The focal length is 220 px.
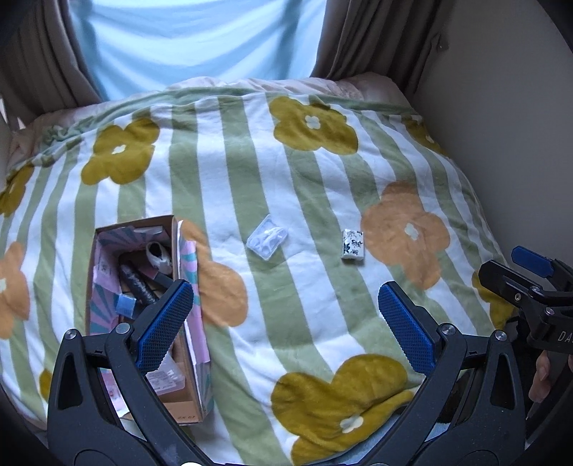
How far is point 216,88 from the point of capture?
1.907ft

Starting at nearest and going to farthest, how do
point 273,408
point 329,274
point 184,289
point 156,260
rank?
point 184,289
point 273,408
point 156,260
point 329,274

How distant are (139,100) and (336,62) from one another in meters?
0.77

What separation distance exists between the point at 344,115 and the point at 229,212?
0.47 meters

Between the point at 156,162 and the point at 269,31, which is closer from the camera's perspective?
the point at 156,162

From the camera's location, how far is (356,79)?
80.3 cm

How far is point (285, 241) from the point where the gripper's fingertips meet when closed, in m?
0.32

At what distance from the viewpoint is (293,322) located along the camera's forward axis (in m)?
0.36

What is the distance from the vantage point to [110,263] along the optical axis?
12.21 inches

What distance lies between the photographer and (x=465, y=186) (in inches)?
22.52

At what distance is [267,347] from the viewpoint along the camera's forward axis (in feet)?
1.11

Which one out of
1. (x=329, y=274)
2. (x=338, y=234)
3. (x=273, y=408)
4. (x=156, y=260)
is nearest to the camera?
(x=273, y=408)

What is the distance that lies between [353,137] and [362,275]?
0.39m

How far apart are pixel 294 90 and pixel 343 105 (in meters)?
0.18

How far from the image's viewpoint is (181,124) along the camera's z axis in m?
0.53

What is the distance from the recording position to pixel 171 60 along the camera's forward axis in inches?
26.86

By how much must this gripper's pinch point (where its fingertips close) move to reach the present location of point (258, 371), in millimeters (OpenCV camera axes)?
(-46, 210, 166)

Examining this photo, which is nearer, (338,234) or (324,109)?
(338,234)

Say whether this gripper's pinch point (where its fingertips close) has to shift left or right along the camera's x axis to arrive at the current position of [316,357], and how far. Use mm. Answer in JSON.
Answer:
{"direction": "right", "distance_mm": 51}

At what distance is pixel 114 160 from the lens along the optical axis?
1.397ft

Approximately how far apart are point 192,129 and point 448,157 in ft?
3.08

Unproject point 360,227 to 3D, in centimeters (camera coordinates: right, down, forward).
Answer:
(16.8, 1.7, 49.2)

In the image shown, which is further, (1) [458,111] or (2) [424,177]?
(1) [458,111]

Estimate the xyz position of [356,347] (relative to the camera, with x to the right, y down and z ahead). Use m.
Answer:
(0.123, 0.226, 0.333)

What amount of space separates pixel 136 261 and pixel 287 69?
1.04 m

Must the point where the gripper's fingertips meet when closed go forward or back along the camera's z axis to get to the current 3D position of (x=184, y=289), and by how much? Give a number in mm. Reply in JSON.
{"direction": "back", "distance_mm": 33}

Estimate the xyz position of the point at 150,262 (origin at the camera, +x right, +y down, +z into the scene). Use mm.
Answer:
(-253, 78, 346)
